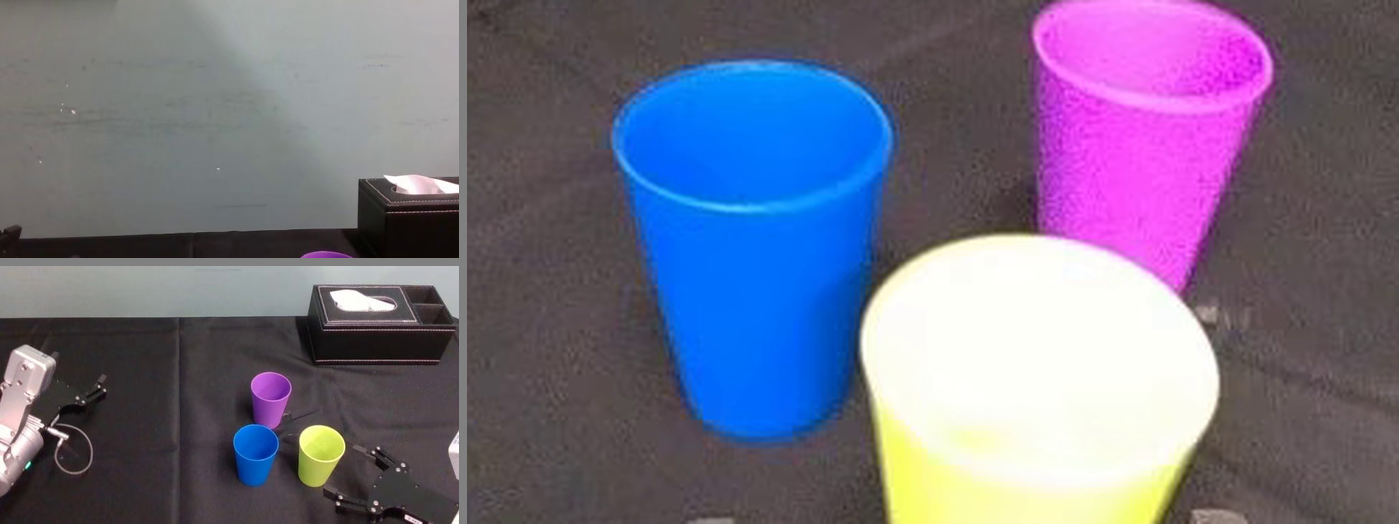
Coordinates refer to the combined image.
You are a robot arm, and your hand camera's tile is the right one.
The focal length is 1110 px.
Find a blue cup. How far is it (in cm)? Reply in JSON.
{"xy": [749, 238], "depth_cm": 23.7}
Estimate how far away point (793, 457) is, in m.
0.284
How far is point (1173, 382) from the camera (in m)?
0.203
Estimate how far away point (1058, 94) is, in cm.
29.0
